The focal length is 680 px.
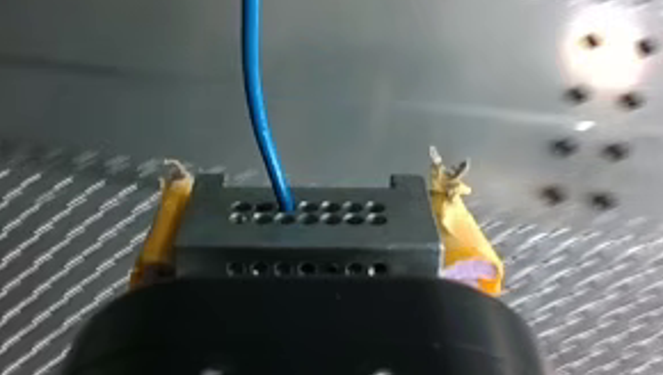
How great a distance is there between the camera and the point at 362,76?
0.399m

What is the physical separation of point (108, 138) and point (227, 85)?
0.264 ft

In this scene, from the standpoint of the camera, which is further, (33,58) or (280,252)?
(33,58)

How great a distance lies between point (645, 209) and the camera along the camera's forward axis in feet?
1.382

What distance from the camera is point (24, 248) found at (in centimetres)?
43.1

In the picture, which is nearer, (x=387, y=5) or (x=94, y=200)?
(x=387, y=5)

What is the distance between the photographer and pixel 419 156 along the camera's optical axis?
41.3cm

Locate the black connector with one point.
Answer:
[302,229]

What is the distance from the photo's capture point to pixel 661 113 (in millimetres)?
403

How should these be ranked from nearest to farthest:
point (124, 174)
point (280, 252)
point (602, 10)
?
point (280, 252), point (602, 10), point (124, 174)

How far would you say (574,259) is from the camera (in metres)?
0.431

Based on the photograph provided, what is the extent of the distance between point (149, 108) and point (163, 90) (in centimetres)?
1.4

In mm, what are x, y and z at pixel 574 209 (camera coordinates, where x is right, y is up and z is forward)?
(147, -13, 421)

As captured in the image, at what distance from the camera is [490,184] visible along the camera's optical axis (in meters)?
0.418

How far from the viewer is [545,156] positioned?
41.2 centimetres

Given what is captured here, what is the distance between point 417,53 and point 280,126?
0.091 m

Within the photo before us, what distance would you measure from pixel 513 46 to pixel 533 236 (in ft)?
0.385

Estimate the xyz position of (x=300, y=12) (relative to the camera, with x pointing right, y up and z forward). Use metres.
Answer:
(-0.018, 0.100, 0.388)
